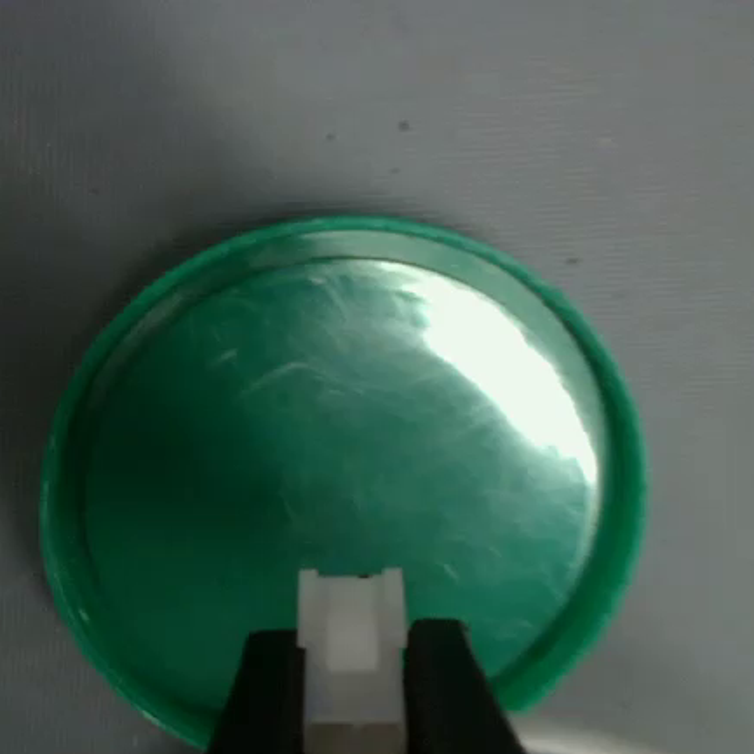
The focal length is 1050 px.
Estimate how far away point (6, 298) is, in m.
0.15
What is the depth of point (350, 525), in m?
0.16
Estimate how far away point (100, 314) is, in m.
0.15
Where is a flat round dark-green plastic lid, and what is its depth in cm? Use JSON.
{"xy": [340, 472], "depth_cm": 15.5}
